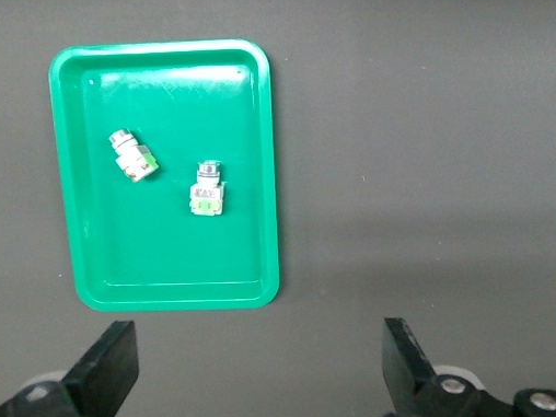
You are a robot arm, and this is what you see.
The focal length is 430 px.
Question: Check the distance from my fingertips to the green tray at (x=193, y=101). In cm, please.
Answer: 41.7

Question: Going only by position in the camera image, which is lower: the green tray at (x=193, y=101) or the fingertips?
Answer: the fingertips

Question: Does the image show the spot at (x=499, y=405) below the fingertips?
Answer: yes

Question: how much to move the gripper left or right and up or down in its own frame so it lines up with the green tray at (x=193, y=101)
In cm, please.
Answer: left 10.9, up 13.7

